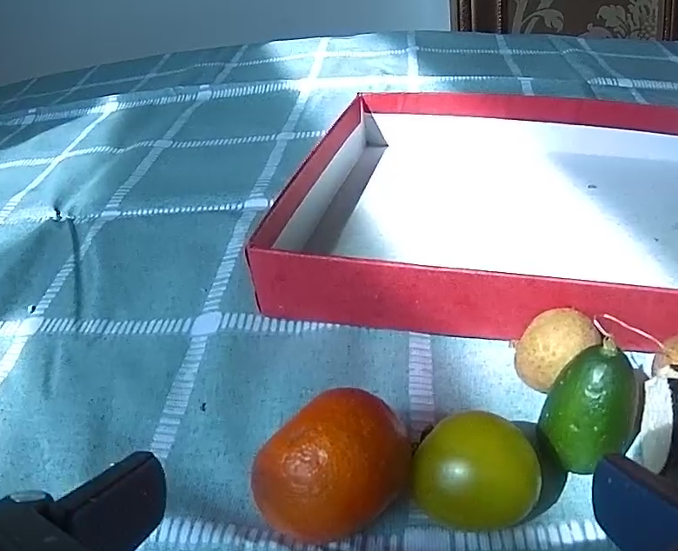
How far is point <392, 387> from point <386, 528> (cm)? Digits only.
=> 6.2
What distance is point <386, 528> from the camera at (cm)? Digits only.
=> 17.8
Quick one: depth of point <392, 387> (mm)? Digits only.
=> 229
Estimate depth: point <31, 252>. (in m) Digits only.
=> 0.339
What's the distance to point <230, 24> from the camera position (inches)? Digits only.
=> 34.1
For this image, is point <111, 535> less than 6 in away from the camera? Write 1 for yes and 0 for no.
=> 1
